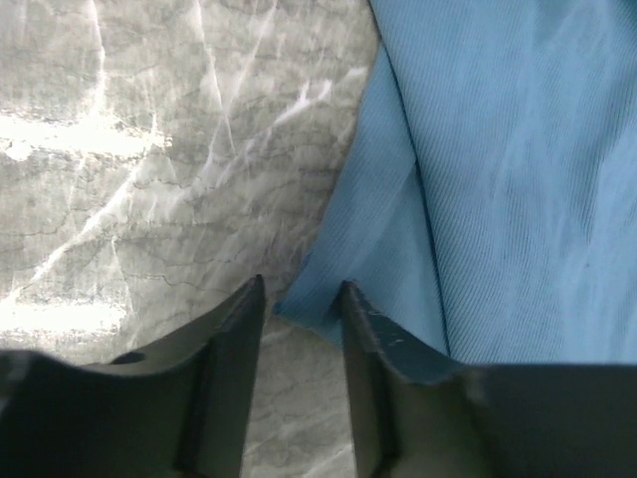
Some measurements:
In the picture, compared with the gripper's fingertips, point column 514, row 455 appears lower.
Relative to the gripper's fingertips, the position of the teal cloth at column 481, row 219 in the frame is higher.
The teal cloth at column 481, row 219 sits 7.9cm from the gripper's fingertips.
